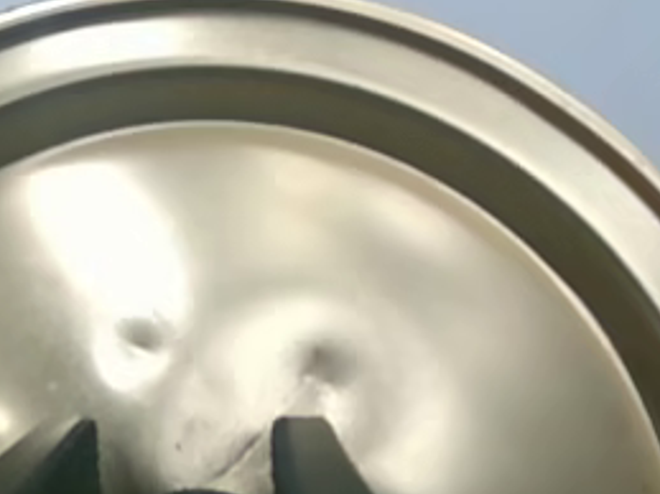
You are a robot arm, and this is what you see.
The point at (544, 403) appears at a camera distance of 6 in.
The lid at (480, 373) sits 6 in from the camera.
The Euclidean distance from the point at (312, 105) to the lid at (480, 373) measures 2 in.
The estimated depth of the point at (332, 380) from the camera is 5 in.
